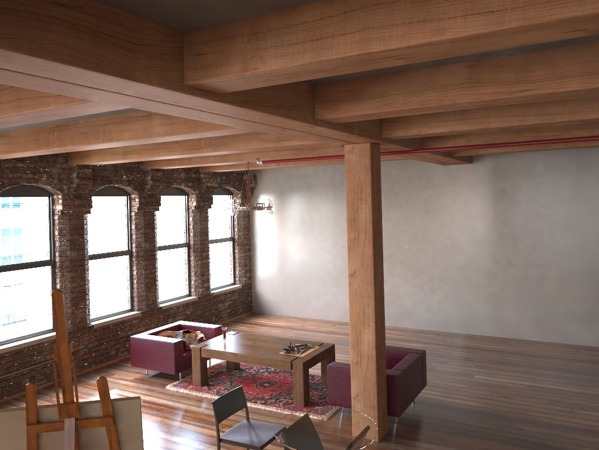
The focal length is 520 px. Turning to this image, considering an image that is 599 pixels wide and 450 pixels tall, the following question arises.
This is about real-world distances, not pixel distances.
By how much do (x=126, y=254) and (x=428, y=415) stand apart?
18.0 ft

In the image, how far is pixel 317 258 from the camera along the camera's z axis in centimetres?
1090

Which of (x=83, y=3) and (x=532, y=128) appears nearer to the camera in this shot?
(x=83, y=3)

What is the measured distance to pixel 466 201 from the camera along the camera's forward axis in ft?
30.8

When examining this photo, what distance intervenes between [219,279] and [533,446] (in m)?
7.15

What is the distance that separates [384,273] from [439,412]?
14.1 feet

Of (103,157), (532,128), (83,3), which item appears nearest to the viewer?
(83,3)

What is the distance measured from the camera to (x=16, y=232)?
23.5 ft

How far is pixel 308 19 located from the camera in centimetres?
233

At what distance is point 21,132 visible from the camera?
228 inches

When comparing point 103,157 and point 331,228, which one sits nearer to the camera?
point 103,157

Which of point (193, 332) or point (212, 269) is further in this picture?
point (212, 269)

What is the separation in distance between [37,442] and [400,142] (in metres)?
4.47

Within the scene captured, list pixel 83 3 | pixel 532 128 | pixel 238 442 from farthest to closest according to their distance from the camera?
pixel 532 128 → pixel 238 442 → pixel 83 3

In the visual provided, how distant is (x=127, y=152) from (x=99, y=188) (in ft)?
5.47

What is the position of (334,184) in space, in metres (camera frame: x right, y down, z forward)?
(0.73, -0.33, 10.69)

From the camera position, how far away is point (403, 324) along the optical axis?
394 inches

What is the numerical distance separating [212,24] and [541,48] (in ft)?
6.57

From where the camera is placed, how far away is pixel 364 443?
3374 millimetres

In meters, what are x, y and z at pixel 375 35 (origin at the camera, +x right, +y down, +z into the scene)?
(0.32, -0.69, 2.18)

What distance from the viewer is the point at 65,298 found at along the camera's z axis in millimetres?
7634

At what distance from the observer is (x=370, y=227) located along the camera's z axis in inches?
210

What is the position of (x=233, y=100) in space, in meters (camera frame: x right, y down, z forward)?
(-0.39, -0.60, 3.08)
